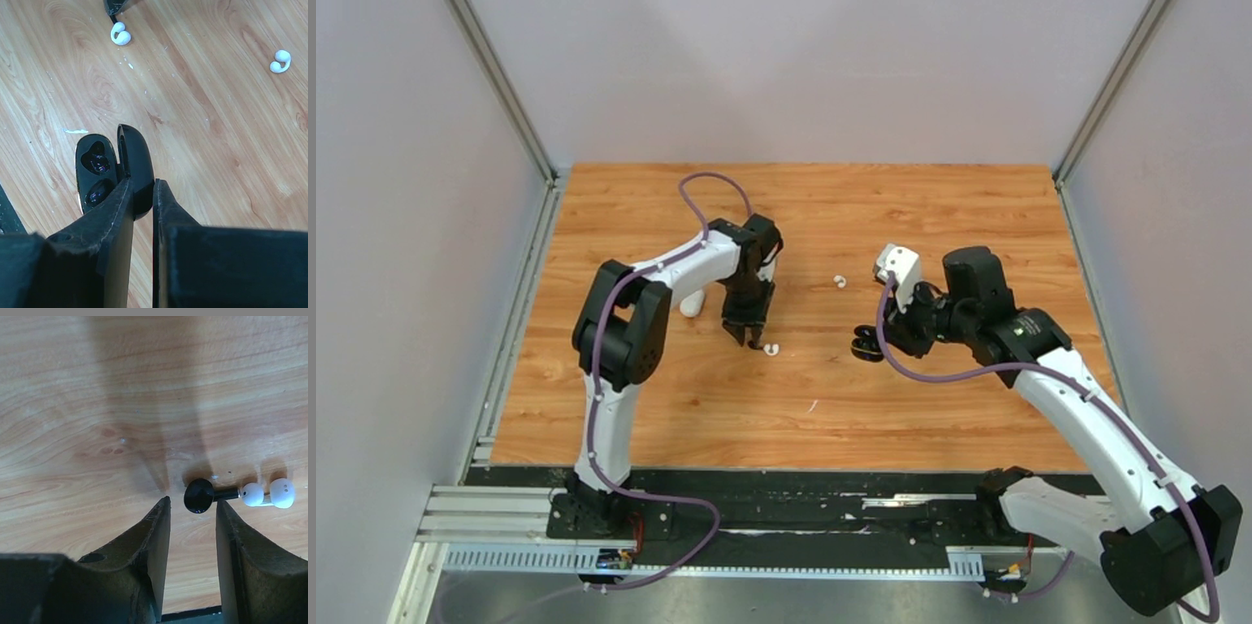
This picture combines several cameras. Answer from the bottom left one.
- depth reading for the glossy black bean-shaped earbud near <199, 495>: 14.2 centimeters
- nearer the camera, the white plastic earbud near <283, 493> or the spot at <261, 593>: the spot at <261, 593>
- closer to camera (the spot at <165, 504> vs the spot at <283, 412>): the spot at <283, 412>
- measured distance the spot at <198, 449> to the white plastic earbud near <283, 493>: 5.1 centimeters
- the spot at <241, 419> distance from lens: 11.5 centimeters
